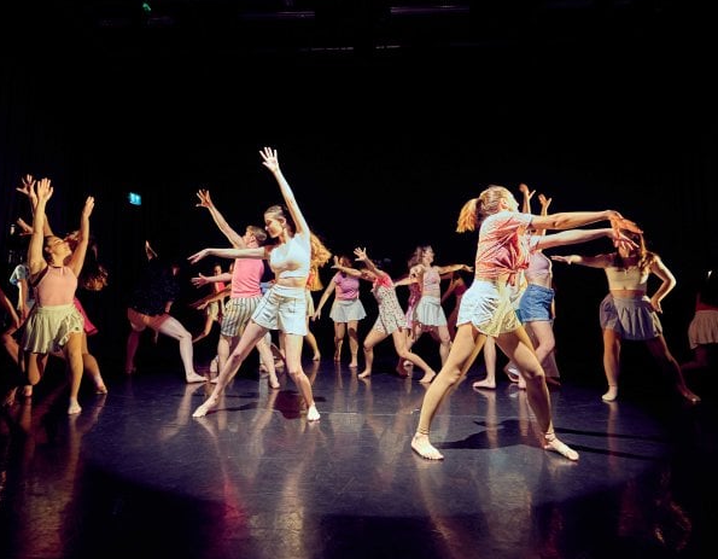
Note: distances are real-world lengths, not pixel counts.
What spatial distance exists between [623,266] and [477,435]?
9.01 ft

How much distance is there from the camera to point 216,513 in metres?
2.31

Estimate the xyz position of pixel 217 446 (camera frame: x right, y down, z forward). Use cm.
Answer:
(-105, 124, 345)

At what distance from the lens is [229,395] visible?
17.8 ft

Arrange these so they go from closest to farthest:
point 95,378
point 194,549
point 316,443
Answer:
point 194,549 < point 316,443 < point 95,378

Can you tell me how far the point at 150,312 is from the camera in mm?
6045

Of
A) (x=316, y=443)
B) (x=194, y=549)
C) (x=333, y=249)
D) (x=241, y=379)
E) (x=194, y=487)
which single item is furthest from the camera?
(x=333, y=249)

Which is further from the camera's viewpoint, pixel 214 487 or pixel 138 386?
pixel 138 386

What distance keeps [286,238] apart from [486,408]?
8.82 ft

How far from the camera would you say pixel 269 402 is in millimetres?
5068

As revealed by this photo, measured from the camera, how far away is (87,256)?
5.31 meters

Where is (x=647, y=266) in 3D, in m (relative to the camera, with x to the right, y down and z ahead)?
(3.05, -0.14, 5.03)

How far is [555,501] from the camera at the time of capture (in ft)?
8.28

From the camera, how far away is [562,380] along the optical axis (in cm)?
661

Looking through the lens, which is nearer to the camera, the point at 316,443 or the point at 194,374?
the point at 316,443

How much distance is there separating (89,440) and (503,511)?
119 inches

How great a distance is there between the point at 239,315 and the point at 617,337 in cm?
427

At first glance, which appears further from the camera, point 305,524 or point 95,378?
point 95,378

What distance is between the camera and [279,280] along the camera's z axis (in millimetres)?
4171

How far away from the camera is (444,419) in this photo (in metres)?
4.36

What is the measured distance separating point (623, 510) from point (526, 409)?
236 cm

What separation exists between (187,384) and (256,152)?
5.44m

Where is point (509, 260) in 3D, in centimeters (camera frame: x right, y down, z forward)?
(99, -13, 310)
